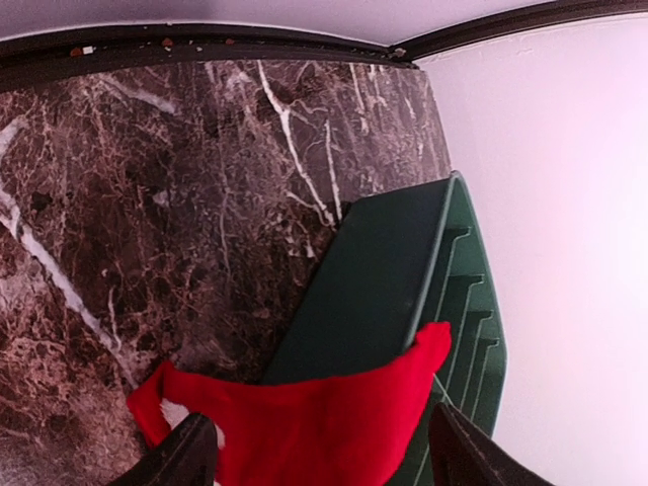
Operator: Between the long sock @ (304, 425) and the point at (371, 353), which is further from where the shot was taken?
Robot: The point at (371, 353).
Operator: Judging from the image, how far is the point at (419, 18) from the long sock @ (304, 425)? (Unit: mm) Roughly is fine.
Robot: About 438 millimeters.
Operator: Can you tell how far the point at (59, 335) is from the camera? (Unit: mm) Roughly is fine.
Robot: About 107 millimeters.
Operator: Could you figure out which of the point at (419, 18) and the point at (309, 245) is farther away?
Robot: The point at (419, 18).
